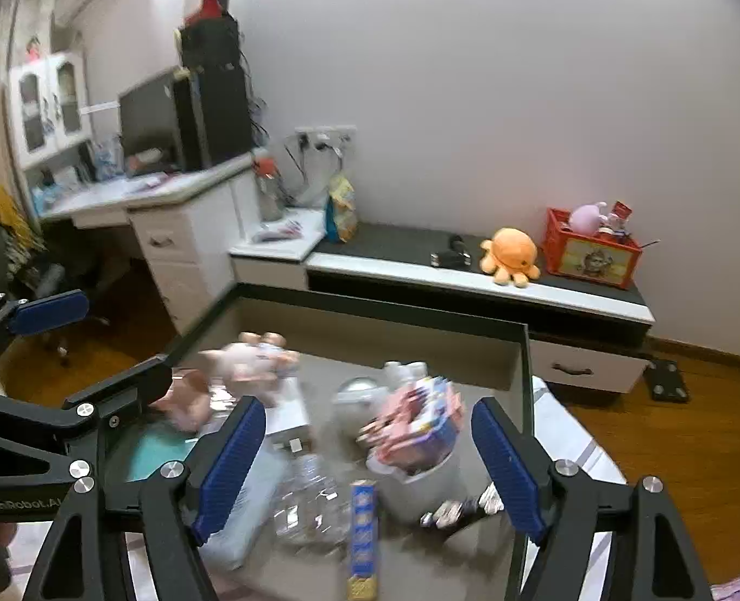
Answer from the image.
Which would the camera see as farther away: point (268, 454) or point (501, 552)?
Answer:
point (268, 454)
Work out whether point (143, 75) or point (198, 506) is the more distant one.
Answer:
point (143, 75)
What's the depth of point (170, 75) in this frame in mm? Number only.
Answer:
970
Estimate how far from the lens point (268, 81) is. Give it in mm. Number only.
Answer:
1077
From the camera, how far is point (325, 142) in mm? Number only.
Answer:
1176
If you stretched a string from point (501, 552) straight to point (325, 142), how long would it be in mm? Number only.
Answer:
1302
